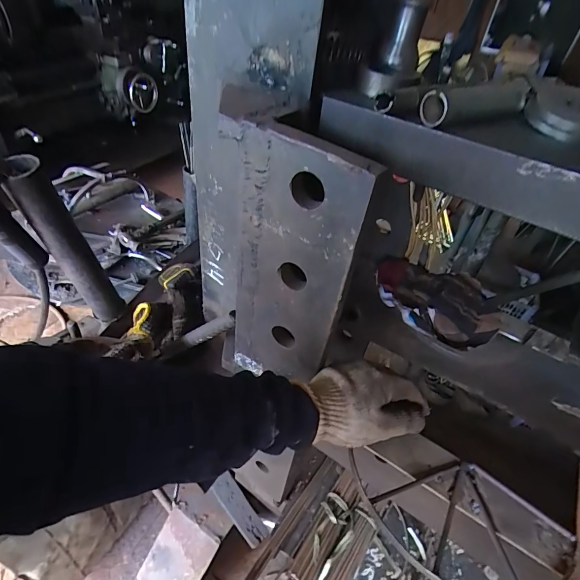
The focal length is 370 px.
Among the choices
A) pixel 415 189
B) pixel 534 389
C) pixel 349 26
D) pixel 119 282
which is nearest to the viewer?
pixel 349 26

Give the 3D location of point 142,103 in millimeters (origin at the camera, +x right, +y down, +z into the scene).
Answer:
(-804, -1016, 2031)

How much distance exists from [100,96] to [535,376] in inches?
90.41

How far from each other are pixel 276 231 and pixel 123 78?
6.633 ft

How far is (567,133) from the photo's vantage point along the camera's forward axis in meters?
0.333

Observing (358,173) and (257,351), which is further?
(257,351)

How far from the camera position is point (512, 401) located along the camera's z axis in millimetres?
647

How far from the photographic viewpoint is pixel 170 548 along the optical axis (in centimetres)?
95.5

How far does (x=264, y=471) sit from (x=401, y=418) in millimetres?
394

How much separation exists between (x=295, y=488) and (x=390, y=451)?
595 mm

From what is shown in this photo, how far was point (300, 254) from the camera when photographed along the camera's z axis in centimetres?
34.8

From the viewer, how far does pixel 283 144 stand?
299 millimetres

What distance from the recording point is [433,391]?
4.813ft

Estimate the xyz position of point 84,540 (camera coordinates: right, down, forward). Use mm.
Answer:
(-500, 610, 911)

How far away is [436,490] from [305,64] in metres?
0.429

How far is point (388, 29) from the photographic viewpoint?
0.388 meters

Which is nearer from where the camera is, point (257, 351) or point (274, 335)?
point (274, 335)

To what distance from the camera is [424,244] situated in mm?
629

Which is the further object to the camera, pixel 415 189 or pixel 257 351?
pixel 415 189

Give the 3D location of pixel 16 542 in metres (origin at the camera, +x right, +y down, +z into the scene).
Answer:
(-0.505, 0.467, 0.689)

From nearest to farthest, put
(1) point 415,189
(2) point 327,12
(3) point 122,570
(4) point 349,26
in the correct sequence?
(2) point 327,12 → (4) point 349,26 → (1) point 415,189 → (3) point 122,570

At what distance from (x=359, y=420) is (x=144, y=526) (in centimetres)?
110.1

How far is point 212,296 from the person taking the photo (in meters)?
0.607
